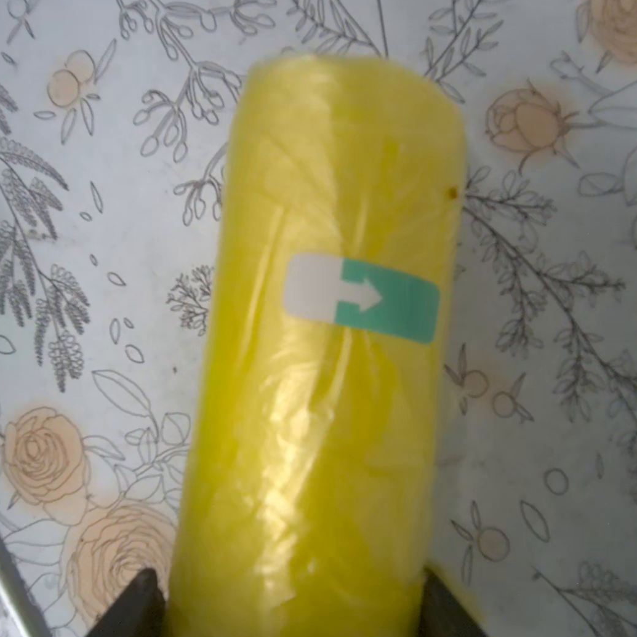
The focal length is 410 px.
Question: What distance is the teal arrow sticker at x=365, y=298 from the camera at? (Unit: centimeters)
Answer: 6.7 cm

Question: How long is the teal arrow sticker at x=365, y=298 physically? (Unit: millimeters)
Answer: 28 mm

